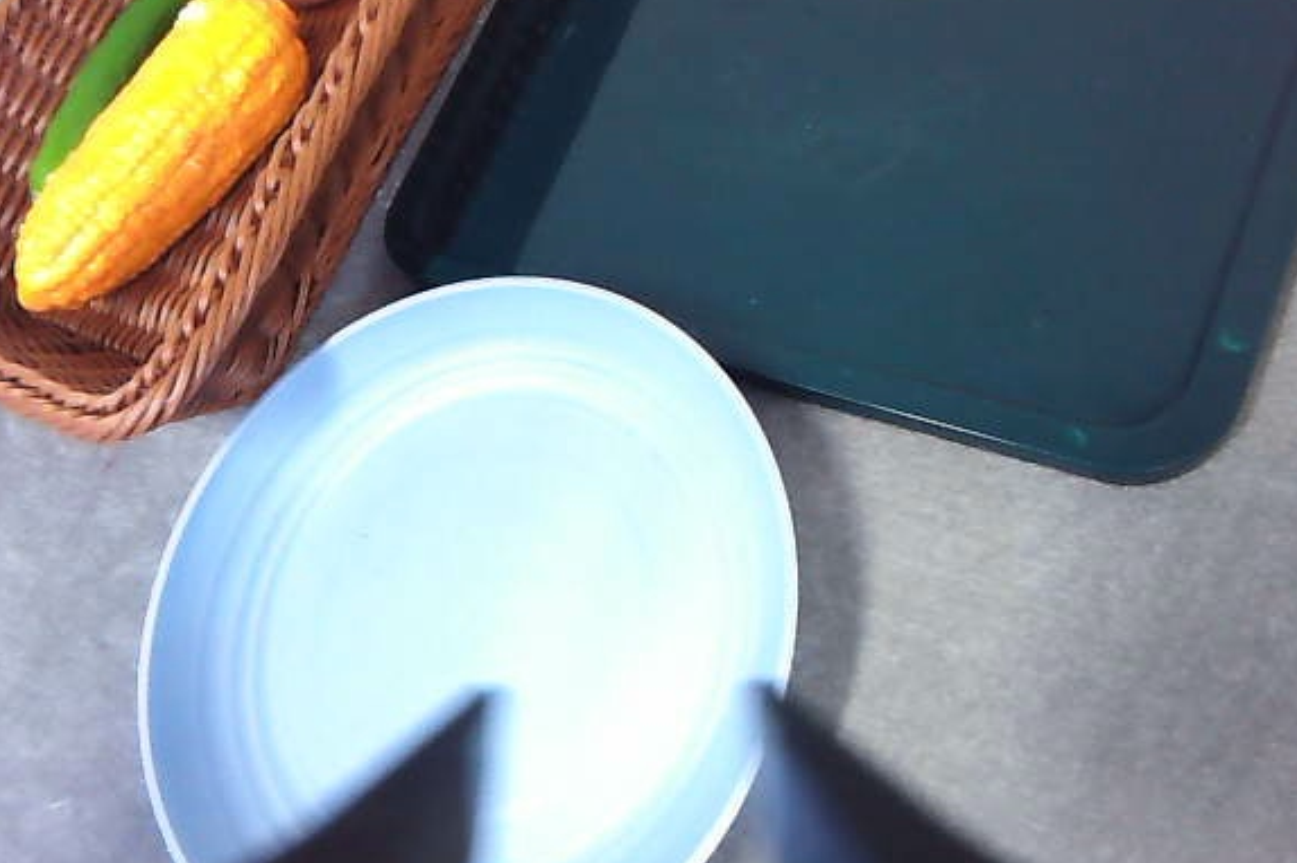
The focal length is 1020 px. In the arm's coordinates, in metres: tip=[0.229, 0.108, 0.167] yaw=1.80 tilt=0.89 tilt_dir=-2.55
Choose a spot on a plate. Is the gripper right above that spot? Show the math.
Plate: pixel (509, 489)
Going straight down, the gripper lands at: (860, 837)
Offset right in the image ~ -0.094 m
Offset up in the image ~ 0.101 m
Image right, in the arm's axes = (cos(yaw), sin(yaw)) = (cos(1.80), sin(1.80)) = (-0.227, 0.974)
Image up, in the arm's axes = (-sin(yaw), cos(yaw)) = (-0.974, -0.227)
Move = offset right * image right + offset up * image up = -0.094 * (-0.227, 0.974) + 0.101 * (-0.974, -0.227) = (-0.077, -0.114) m
Goal = tip + move = (0.229, 0.108) + (-0.077, -0.114) = (0.152, -0.006) m
Distance to move = sqrt((-0.077)**2 + (-0.114)**2) = 0.138 m
Lined up (within 0.02 m)? 0.138 >= 0.02, so no
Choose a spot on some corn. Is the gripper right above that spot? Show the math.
Corn: pixel (220, 86)
Going straight down, the gripper lands at: (860, 837)
Offset right in the image ~ -0.181 m
Offset up in the image ~ 0.239 m
Image right, in the arm's axes = (cos(yaw), sin(yaw)) = (cos(1.80), sin(1.80)) = (-0.227, 0.974)
Image up, in the arm's axes = (-sin(yaw), cos(yaw)) = (-0.974, -0.227)
Move = offset right * image right + offset up * image up = -0.181 * (-0.227, 0.974) + 0.239 * (-0.974, -0.227) = (-0.192, -0.231) m
Goal = tip + move = (0.229, 0.108) + (-0.192, -0.231) = (0.037, -0.123) m
Distance to move = sqrt((-0.192)**2 + (-0.231)**2) = 0.300 m
Lined up (within 0.02 m)? 0.300 >= 0.02, so no
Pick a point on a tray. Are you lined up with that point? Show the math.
Tray: pixel (972, 188)
Going straight down, the gripper lands at: (860, 837)
Offset right in the image ~ 0.049 m
Offset up in the image ~ 0.171 m
Image right, in the arm's axes = (cos(yaw), sin(yaw)) = (cos(1.80), sin(1.80)) = (-0.227, 0.974)
Image up, in the arm's axes = (-sin(yaw), cos(yaw)) = (-0.974, -0.227)
Move = offset right * image right + offset up * image up = 0.049 * (-0.227, 0.974) + 0.171 * (-0.974, -0.227) = (-0.178, 0.009) m
Goal = tip + move = (0.229, 0.108) + (-0.178, 0.009) = (0.051, 0.117) m
Distance to move = sqrt((-0.178)**2 + 0.009**2) = 0.178 m
Lined up (within 0.02 m)? 0.178 >= 0.02, so no
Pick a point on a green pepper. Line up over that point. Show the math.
Green pepper: pixel (143, 21)
Going straight down, the gripper lands at: (860, 837)
Offset right in the image ~ -0.237 m
Offset up in the image ~ 0.300 m
Image right, in the arm's axes = (cos(yaw), sin(yaw)) = (cos(1.80), sin(1.80)) = (-0.227, 0.974)
Image up, in the arm's axes = (-sin(yaw), cos(yaw)) = (-0.974, -0.227)
Move = offset right * image right + offset up * image up = -0.237 * (-0.227, 0.974) + 0.300 * (-0.974, -0.227) = (-0.238, -0.299) m
Goal = tip + move = (0.229, 0.108) + (-0.238, -0.299) = (-0.009, -0.191) m
Distance to move = sqrt((-0.238)**2 + (-0.299)**2) = 0.382 m
Already lined up (within 0.02 m)? 0.382 >= 0.02, so no
